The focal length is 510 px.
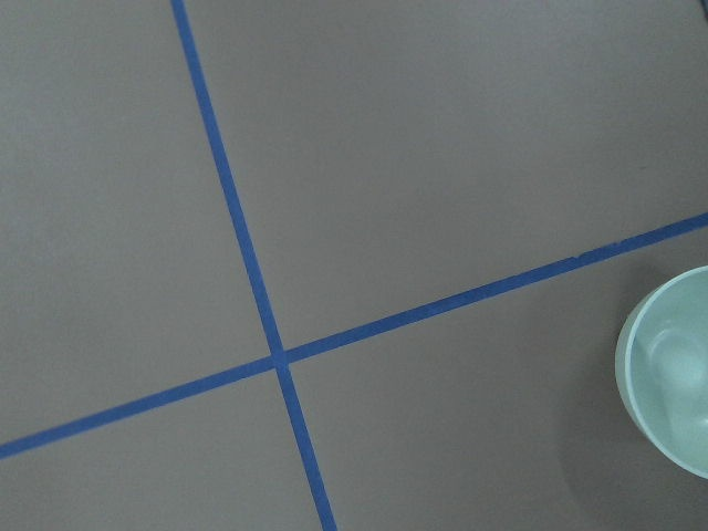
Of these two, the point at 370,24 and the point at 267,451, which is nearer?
the point at 267,451

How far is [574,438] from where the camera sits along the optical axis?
376 millimetres

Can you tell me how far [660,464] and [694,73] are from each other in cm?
30.0

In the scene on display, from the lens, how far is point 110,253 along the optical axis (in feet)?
1.30

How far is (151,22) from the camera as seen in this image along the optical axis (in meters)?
0.41

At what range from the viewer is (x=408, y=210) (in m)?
0.40

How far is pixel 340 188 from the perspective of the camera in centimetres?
39.8

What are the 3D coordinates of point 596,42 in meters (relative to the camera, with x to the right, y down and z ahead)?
(0.191, -0.178, 0.405)

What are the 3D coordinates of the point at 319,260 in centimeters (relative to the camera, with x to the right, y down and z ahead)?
(-2.7, -0.6, 39.3)

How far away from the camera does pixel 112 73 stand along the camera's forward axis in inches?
16.17

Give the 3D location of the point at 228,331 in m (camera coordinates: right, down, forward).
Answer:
(-0.095, 0.047, 0.389)

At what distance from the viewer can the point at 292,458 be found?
378mm

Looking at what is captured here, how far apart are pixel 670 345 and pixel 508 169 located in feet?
0.57

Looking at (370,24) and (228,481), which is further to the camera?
(370,24)

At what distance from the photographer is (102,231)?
39.8 cm

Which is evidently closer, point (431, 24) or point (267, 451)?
point (267, 451)

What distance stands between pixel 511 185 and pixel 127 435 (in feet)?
1.13

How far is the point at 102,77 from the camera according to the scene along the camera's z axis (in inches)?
16.16

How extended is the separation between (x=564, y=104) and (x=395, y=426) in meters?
0.28

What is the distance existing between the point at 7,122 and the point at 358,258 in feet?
0.99

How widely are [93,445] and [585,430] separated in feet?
1.19
